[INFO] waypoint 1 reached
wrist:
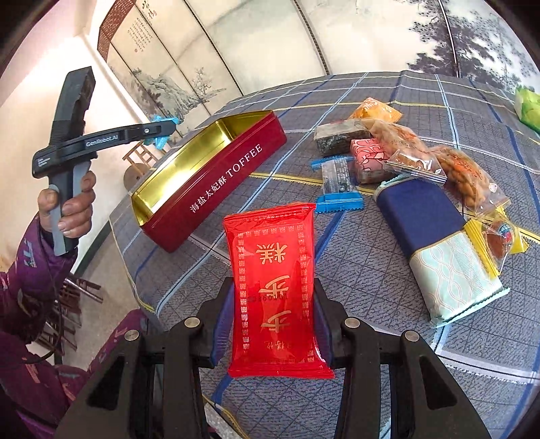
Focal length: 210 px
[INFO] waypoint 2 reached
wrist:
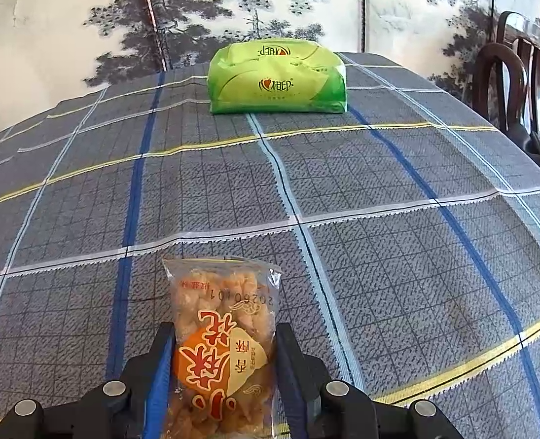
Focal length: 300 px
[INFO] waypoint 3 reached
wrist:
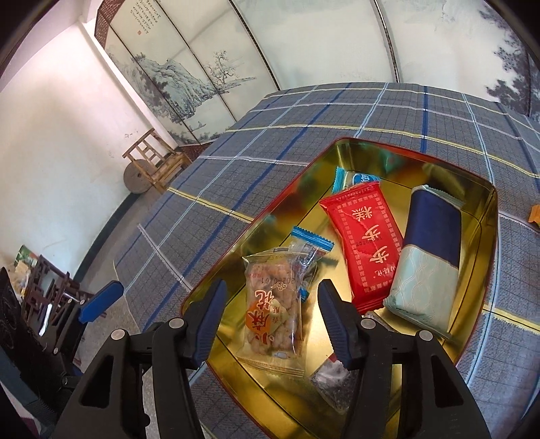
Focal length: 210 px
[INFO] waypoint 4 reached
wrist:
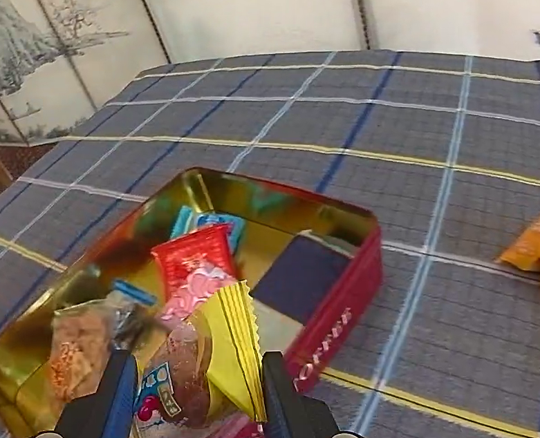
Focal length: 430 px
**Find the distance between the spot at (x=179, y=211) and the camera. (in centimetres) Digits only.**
35

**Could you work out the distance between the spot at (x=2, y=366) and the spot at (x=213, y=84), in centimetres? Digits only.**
51

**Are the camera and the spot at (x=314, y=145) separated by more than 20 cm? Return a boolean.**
True

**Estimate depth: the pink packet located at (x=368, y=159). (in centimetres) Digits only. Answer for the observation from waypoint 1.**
16

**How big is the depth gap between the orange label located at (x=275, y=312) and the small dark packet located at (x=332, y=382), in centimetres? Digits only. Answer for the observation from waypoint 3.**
4

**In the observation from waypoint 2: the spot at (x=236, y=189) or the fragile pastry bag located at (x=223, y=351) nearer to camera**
fragile pastry bag located at (x=223, y=351)

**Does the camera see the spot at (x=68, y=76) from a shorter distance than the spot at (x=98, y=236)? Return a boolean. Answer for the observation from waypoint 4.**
False

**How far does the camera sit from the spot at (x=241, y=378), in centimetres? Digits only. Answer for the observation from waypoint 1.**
11

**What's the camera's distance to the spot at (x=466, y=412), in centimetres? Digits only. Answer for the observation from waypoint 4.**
20

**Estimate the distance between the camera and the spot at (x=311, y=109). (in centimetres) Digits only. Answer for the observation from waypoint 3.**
39

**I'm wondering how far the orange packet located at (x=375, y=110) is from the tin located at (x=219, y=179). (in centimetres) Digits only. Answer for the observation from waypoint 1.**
21

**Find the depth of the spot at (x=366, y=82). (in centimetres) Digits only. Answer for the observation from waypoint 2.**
37

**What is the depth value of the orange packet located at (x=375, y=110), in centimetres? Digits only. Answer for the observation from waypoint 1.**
20

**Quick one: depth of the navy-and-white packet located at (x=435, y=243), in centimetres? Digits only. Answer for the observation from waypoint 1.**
10

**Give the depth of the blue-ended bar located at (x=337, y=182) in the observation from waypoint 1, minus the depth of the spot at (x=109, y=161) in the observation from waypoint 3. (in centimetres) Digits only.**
-189

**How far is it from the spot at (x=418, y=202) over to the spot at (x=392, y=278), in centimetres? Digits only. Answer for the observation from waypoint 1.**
6

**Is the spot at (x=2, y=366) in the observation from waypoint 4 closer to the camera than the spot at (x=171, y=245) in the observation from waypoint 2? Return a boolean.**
False

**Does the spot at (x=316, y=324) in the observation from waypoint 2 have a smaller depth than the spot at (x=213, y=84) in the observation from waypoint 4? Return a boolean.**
True

